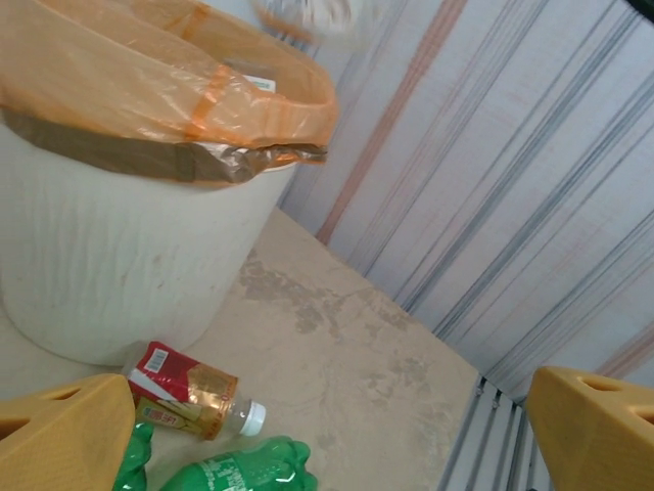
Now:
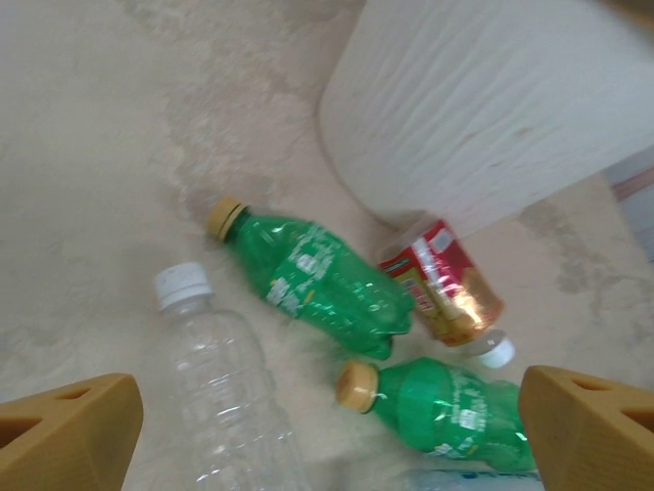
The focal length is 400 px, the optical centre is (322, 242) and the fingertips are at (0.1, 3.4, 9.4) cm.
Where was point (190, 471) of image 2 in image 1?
out of view
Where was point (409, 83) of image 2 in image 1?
[52, 259]
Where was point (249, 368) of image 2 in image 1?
out of view
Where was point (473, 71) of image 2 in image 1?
[90, 236]
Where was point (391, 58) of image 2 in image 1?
[27, 246]
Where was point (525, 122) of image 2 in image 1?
[153, 253]
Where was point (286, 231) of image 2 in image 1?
out of view
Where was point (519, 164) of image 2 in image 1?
[177, 277]
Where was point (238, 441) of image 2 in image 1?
out of view
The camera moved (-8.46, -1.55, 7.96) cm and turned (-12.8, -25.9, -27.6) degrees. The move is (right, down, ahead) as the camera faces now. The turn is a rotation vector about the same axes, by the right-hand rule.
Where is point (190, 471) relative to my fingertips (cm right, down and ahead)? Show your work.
Match in image 1: out of view, so can't triangulate
Depth by eye: about 22.9 cm
Right of the camera: about -7.7 cm
Down from the camera: about 13.3 cm
From the fingertips = (right, down, depth) - fingertips = (-7.7, 13.3, 22.9) - (0.1, 3.4, 9.4) = (-7.8, 9.9, 13.5) cm
Between the fingers? no
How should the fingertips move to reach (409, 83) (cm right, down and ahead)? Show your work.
Match in image 1: (52, 259)
Lens distortion: small
Corrected for the turn = (52, 259) rotated by (12.8, 25.9, 27.6) degrees = (293, 103)
Disparity in x = 293 - 409 = -116 px
Pixels from centre = 293 - 322 = -29 px
Depth = (focal length * move right - pixels from centre * move ahead) / disparity = (400 * (-8.46) - (-29) * 7.96) / (-116) = (-3384 - (-230.84)) / (-116) = -3153.16 / (-116) = 27.2 cm
Right of the camera = (x - centre x) * depth / focal length = (409 - 322) * 27.2 / 400 = 5.9 cm
Down from the camera = (y - centre y) * depth / focal length = (83 - 242) * 27.2 / 400 = -10.8 cm
From the fingertips = (right, down, depth) - fingertips = (5.9, -10.8, 27.2) - (0.1, 3.4, 9.4) = (5.8, -14.2, 17.8) cm
Between the fingers? no
